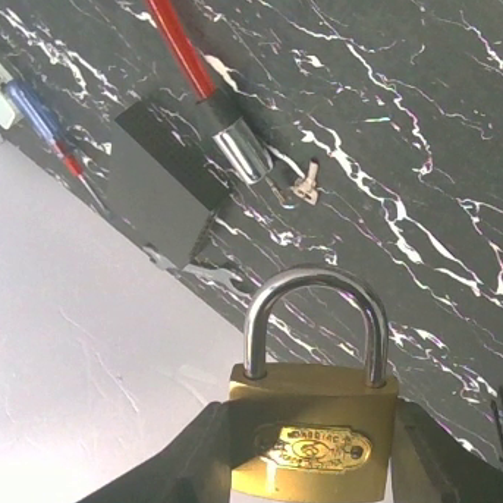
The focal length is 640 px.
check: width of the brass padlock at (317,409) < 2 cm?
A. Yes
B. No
B. No
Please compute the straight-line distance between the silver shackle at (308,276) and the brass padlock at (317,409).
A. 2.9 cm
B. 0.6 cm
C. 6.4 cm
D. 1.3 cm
A. 2.9 cm
